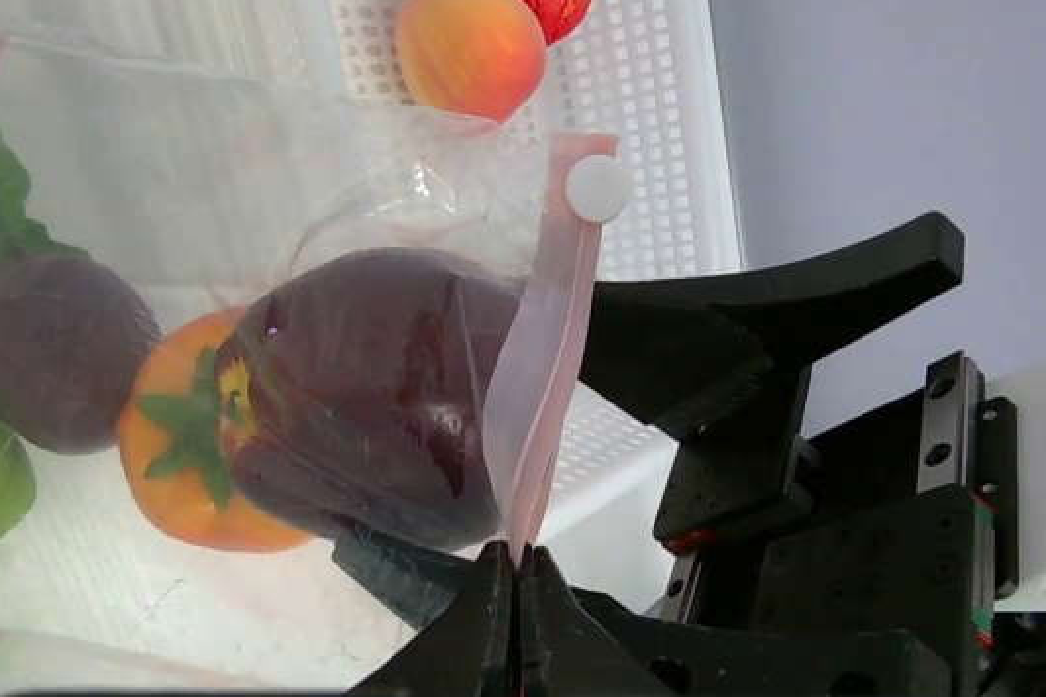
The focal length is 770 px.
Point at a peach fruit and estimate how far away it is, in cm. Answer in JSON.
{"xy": [470, 44], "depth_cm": 39.7}
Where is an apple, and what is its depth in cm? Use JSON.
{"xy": [371, 403], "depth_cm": 16.2}
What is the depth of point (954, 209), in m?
0.645
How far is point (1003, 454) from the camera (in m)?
0.154
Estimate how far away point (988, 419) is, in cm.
16.3
